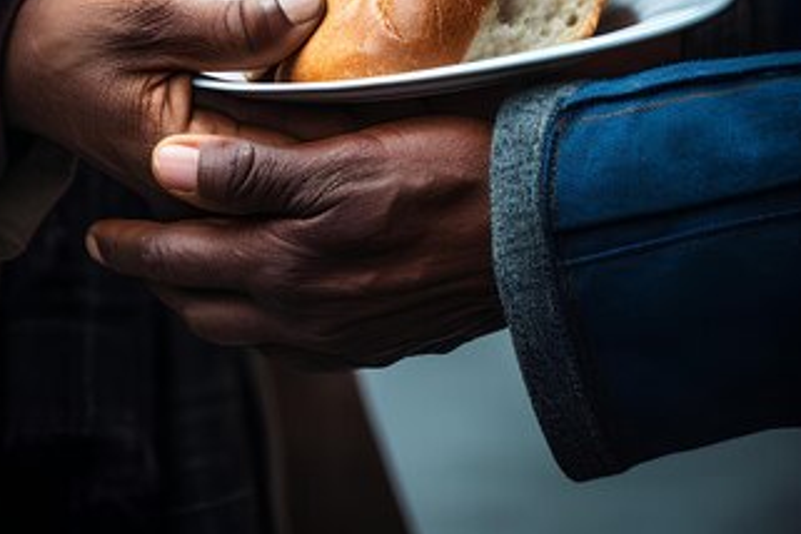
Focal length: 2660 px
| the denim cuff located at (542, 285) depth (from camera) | 104.7 cm |
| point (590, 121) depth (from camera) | 105.5 cm |
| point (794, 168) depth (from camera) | 103.6 cm |
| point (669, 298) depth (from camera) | 104.1 cm |
